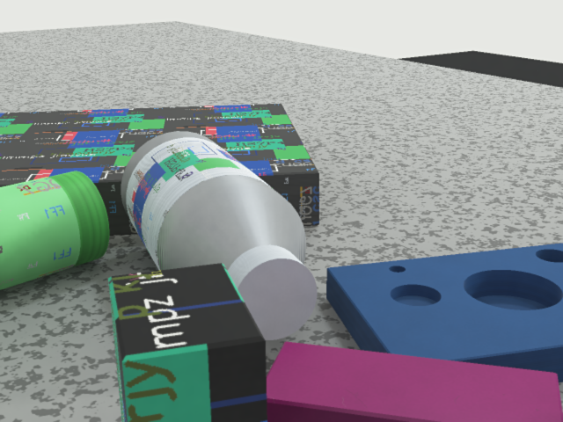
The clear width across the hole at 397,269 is 7 mm.
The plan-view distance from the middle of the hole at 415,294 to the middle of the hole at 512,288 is 39 mm.
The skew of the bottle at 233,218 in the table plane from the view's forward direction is 21°.
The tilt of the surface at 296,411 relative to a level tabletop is 89°.
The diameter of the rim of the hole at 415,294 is 19 mm.
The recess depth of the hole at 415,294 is 5 mm.
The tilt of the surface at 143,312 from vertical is 90°.
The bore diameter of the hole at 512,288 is 37 mm.
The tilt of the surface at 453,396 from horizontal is 0°.
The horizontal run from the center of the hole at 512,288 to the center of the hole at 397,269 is 47 mm.
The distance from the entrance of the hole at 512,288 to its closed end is 12 mm.
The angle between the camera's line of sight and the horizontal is 19°.
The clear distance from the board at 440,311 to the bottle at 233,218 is 14 mm.
